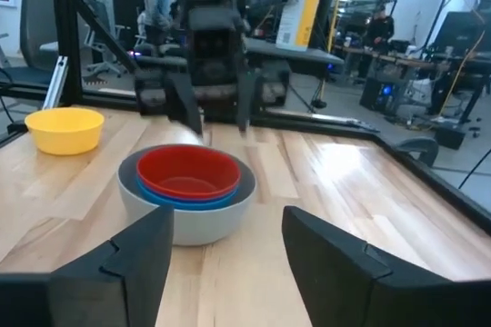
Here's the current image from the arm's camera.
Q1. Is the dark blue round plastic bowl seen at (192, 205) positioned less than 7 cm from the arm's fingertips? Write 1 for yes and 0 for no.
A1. 0

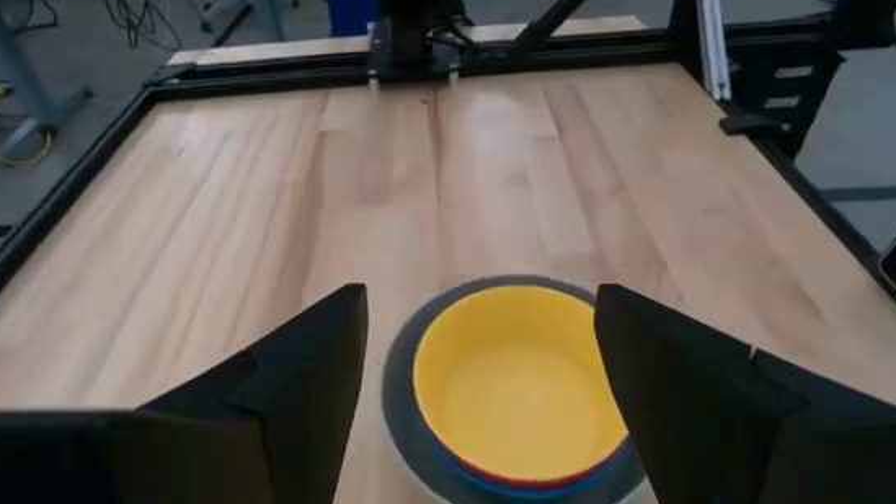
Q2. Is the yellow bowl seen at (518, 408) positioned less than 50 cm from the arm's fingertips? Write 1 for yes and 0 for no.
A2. 1

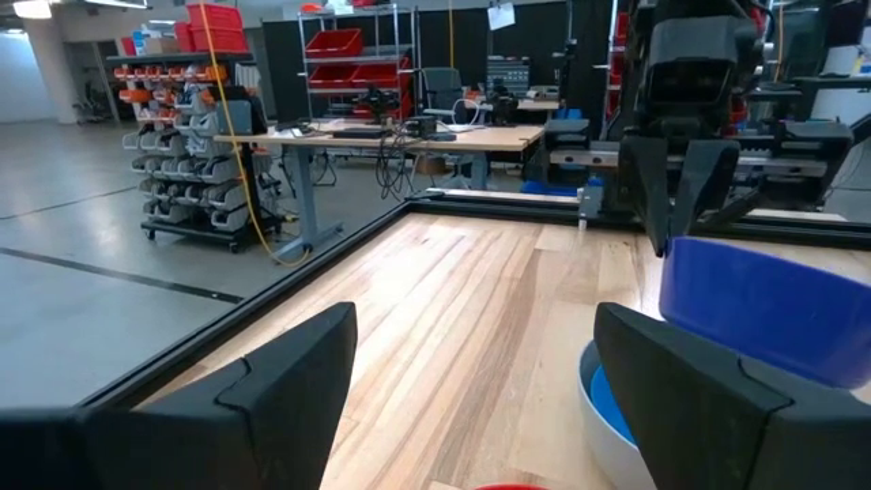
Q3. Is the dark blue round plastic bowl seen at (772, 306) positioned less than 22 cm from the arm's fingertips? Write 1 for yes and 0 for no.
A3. 1

